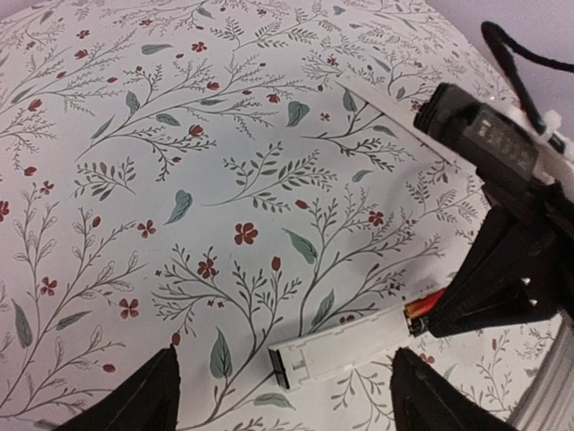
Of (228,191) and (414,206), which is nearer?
(228,191)

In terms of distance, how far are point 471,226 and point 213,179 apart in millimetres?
241

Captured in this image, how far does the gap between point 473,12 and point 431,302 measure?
23.43 inches

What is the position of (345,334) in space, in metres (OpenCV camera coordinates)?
(0.037, 0.074, 0.172)

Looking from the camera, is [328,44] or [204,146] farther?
[328,44]

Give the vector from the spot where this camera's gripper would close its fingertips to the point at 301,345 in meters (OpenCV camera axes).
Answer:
(0.009, 0.025, 0.071)

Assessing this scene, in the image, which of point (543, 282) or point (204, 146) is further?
point (204, 146)

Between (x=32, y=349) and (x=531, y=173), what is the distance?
288 millimetres

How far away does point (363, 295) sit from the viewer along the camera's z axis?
0.210 m

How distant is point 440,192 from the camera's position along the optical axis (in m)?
0.267

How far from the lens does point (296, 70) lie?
0.285 m

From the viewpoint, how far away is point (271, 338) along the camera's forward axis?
18.5 cm

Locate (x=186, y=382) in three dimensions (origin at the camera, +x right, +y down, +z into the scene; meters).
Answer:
(-0.060, 0.105, 0.162)

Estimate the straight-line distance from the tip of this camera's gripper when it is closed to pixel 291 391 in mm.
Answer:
102

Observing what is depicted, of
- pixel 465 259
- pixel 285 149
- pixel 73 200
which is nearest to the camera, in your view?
pixel 465 259

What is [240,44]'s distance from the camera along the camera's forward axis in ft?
0.933

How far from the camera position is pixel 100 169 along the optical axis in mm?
200

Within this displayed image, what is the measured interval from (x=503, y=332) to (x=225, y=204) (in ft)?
0.911

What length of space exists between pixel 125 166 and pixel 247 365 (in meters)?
0.164

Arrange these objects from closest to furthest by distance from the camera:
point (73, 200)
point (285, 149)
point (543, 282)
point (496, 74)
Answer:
point (543, 282)
point (73, 200)
point (285, 149)
point (496, 74)

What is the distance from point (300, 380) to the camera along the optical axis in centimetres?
15.7

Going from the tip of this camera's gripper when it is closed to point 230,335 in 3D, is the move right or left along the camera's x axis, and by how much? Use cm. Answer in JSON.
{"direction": "left", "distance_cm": 3.4}

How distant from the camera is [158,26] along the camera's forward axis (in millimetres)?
273

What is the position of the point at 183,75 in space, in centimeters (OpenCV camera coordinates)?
(-9.3, -12.4, 25.2)

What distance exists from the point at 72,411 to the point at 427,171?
13.73 inches

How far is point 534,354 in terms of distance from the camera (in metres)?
0.223

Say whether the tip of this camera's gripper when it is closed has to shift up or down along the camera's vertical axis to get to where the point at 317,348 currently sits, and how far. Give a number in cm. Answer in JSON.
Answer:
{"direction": "down", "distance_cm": 2.8}
